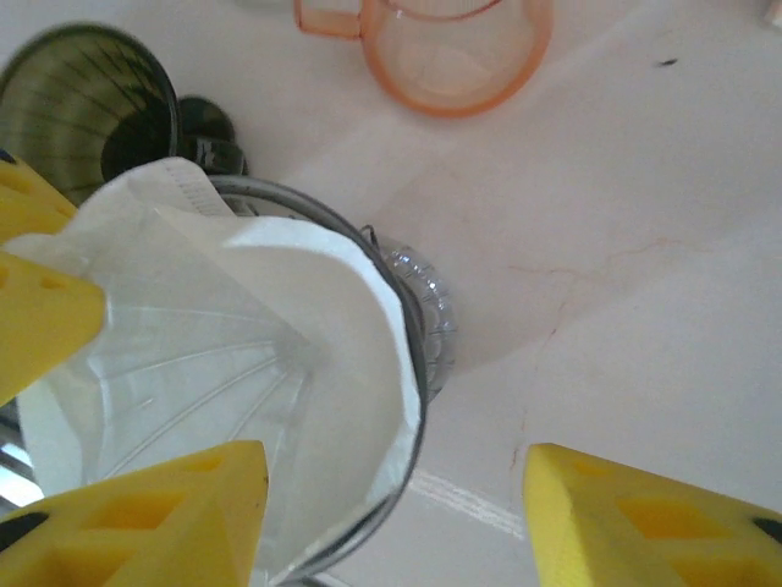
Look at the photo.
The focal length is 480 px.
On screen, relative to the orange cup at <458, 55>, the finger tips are lower.
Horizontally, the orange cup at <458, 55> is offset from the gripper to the right.
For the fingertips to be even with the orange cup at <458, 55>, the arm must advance 240 millimeters.
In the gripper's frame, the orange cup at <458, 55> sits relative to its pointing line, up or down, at 71 millimeters up.
